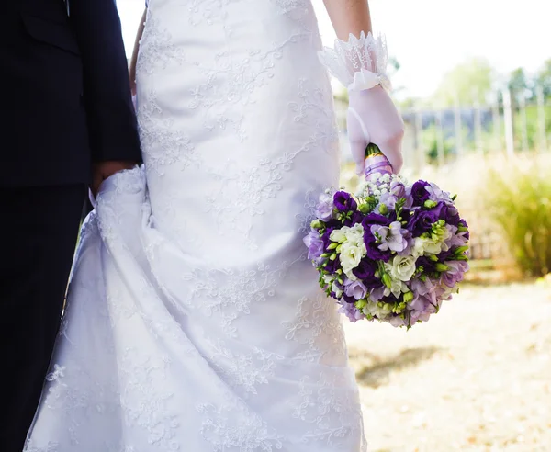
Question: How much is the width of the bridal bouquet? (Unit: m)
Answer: 0.21

